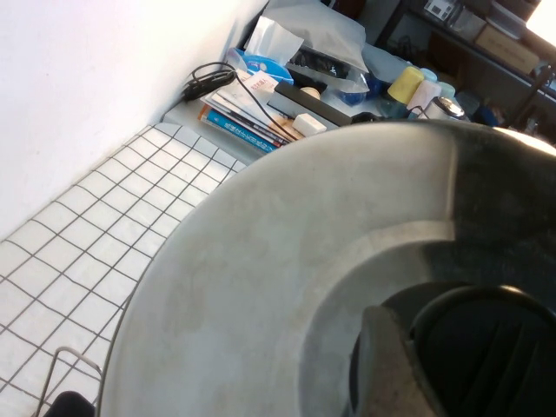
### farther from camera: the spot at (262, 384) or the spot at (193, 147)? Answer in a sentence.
The spot at (193, 147) lies farther out.

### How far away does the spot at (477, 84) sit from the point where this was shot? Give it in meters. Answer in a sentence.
That's 2.388 m.

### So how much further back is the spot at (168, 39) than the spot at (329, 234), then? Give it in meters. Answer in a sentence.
The spot at (168, 39) is 0.599 m farther back.

